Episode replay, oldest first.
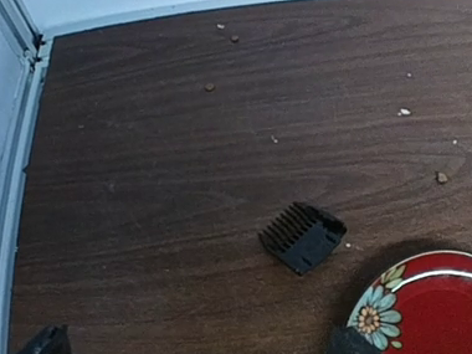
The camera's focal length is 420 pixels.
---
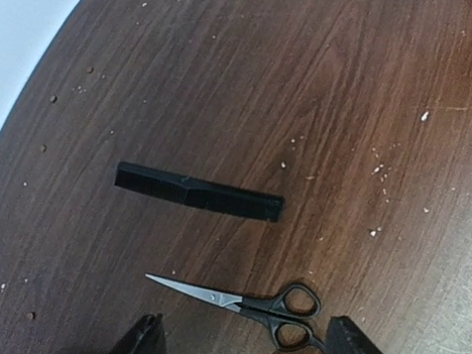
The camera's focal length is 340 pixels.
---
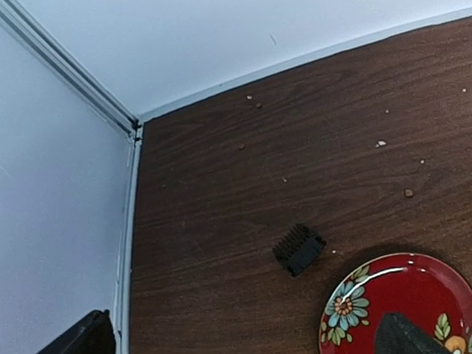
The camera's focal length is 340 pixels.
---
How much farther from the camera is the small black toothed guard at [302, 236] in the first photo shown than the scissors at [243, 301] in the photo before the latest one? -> 2.1in
